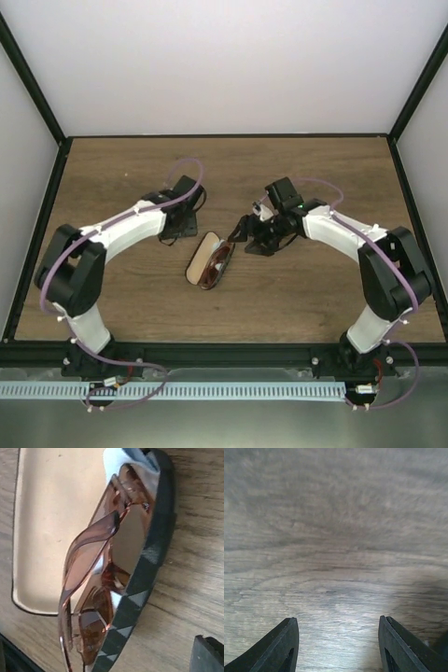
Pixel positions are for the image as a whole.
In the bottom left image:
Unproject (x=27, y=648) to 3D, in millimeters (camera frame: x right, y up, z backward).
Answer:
(-111, -115, -402)

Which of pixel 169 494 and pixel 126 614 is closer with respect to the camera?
pixel 169 494

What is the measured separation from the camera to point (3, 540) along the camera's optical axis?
0.321 meters

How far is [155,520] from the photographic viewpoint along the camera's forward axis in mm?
114

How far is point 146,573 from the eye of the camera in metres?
0.125

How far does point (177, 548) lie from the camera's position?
0.171 m

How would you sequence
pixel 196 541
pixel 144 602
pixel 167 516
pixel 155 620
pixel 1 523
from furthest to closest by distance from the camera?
1. pixel 1 523
2. pixel 155 620
3. pixel 196 541
4. pixel 144 602
5. pixel 167 516

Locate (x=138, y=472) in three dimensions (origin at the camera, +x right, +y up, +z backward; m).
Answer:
(0.012, 0.038, -0.133)

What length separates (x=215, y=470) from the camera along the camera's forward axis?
0.453 ft

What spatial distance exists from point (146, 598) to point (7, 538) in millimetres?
220

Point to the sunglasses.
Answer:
(106, 568)

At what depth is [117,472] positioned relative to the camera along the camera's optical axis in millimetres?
148

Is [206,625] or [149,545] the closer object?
[149,545]

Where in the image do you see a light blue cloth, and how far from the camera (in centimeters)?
(125, 459), 14.1 centimeters

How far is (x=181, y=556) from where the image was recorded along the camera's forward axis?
171mm

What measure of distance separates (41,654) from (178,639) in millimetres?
225

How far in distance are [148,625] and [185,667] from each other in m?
0.035

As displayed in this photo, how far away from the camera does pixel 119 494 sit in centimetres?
13.7

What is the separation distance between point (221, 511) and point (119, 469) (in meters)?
0.051

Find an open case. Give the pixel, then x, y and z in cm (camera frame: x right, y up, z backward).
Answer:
(154, 560), at (1.6, 0.0, -12.1)
